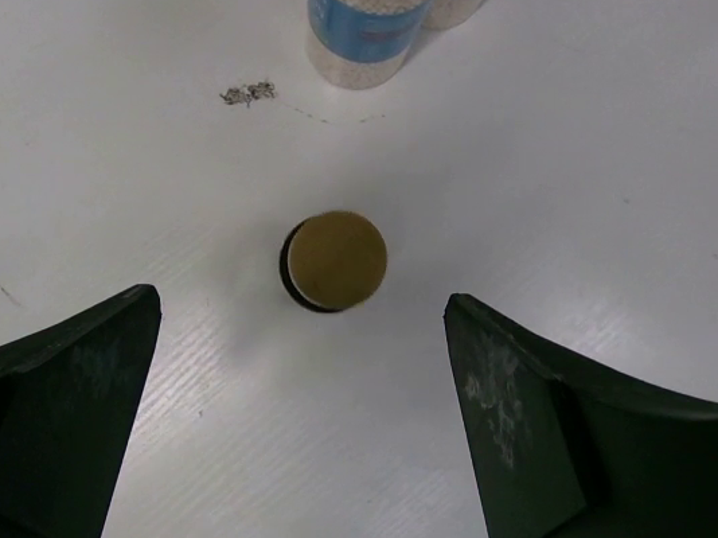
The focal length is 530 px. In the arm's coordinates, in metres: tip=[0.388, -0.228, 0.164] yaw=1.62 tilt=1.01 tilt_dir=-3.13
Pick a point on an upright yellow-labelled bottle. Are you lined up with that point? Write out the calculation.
Upright yellow-labelled bottle: at (335, 261)
Going straight down, the gripper lands at: (299, 302)
Gap right in the picture ≈ 0.010 m
Gap up in the picture ≈ 0.011 m
Picture right, in the arm's axes = (cos(yaw), sin(yaw)) = (cos(1.62), sin(1.62)) = (-0.049, 0.999)
Picture up, in the arm's axes = (-sin(yaw), cos(yaw)) = (-0.999, -0.049)
Move = gap right × picture right + gap up × picture up = 0.010 × (-0.049, 0.999) + 0.011 × (-0.999, -0.049) = (-0.011, 0.009) m
New position = tip + move = (0.388, -0.228) + (-0.011, 0.009) = (0.377, -0.219) m
Length of the move = √((-0.011)² + 0.009²) = 0.014 m
Lined up (within 0.02 m)? 0.014 < 0.02, so yes
